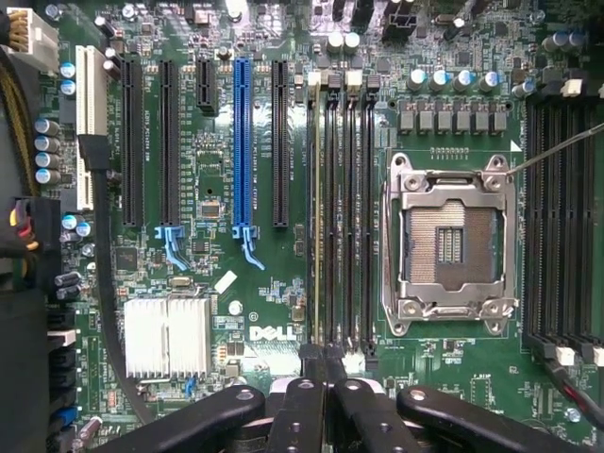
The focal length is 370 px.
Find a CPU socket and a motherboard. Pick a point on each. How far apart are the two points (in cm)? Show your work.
CPU socket: pixel (447, 240), depth ≈ 21.0 cm
Motherboard: pixel (315, 189), depth ≈ 20.9 cm
Offset across the image ≈ 8.0 cm
Depth offset = 21.0 - 20.9 = 0.1 cm
Distance = √(offset across the image² + depth offset²) = √(8.0² + 0.1²) = 8.0 cm
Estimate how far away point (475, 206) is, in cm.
20.6
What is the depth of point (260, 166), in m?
0.210
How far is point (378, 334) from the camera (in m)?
0.213
